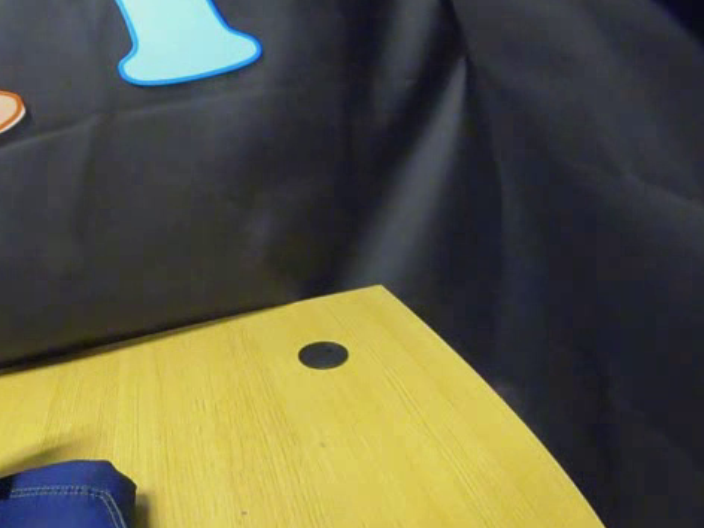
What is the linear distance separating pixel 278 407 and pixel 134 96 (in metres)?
0.418

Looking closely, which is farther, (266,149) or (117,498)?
(266,149)

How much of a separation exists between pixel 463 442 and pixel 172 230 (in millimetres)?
418

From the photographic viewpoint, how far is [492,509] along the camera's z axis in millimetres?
316

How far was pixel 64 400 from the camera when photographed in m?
0.448

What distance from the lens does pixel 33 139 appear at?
445 mm

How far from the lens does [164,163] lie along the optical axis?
0.523 meters

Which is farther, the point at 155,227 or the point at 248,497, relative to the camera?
the point at 155,227

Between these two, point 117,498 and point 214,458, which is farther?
point 214,458

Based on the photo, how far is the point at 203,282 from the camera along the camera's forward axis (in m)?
0.592

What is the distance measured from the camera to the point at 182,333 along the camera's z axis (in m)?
0.592

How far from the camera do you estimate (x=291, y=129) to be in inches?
22.87

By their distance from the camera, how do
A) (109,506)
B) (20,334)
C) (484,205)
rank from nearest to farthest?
(109,506) < (20,334) < (484,205)

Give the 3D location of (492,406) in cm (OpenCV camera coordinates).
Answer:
(14.6, 13.6, 43.3)

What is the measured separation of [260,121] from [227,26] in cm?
14.5

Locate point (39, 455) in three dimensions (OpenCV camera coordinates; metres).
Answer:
(-0.299, 0.213, 0.358)

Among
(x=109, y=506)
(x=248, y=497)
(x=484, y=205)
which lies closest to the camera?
(x=109, y=506)

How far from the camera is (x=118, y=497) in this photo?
273mm

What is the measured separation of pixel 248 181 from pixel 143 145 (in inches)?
5.26

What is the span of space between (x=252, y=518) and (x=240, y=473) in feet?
0.178

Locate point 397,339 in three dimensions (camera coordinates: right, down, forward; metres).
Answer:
(0.055, 0.094, 0.555)

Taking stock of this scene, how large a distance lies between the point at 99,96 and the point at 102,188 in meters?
0.130

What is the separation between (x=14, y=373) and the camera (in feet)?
1.650
